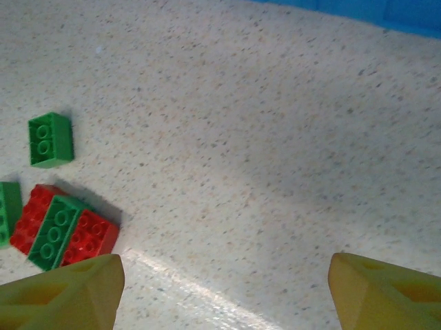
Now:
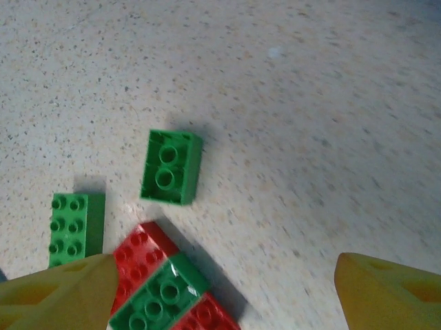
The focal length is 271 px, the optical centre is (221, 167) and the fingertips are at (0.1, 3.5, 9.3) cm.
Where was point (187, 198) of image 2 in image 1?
[61, 154]
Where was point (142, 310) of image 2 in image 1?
[47, 240]
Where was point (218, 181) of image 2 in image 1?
[85, 141]
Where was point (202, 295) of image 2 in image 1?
[80, 209]
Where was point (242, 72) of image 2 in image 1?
[84, 68]
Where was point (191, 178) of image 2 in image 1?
[63, 142]
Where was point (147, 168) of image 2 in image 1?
[31, 145]
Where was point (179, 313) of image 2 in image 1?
[69, 228]
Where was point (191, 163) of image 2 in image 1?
[57, 131]
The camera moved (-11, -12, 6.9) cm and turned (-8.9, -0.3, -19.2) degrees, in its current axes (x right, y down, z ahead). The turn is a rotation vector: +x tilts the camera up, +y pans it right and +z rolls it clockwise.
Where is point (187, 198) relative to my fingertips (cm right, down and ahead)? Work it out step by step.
Match in image 1: (61, 154)
Lens distortion: small
With the camera's turn undone = (61, 154) rotated by (8.9, 0.3, 19.2) degrees = (78, 58)
Shift in y = 58 - 198 = -140 px
Pixels from centre = 58 - 167 = -109 px
Depth = (focal length · move down - pixels from centre · move ahead) / shift = (271 · (-12) - (-109) · 6.9) / (-140) = (-3252 - (-752.1)) / (-140) = -2499.9 / (-140) = 17.9 cm
Right of the camera = (x - centre x) · depth / focal length = (187 - 221) · 17.9 / 271 = -2.2 cm
Down from the camera = (y - centre y) · depth / focal length = (198 - 167) · 17.9 / 271 = 2.0 cm
Offset = (right, down, depth) - fingertips = (-2.2, 2.0, 17.9) - (0.1, 3.5, 9.3) = (-2.3, -1.5, 8.6) cm
Between the fingers? no
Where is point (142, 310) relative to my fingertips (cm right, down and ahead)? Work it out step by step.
Match in image 1: (47, 240)
Lens distortion: small
With the camera's turn undone = (47, 240) rotated by (8.9, 0.3, 19.2) degrees = (44, 138)
Shift in y = 138 - 310 = -172 px
Pixels from centre = 138 - 167 = -29 px
Depth = (focal length · move down - pixels from centre · move ahead) / shift = (271 · (-12) - (-29) · 6.9) / (-172) = (-3252 - (-200.1)) / (-172) = -3051.9 / (-172) = 17.7 cm
Right of the camera ≈ -5.2 cm
Down from the camera ≈ 9.5 cm
Offset = (right, down, depth) - fingertips = (-5.2, 9.5, 17.7) - (0.1, 3.5, 9.3) = (-5.3, 6.0, 8.4) cm
Between the fingers? no
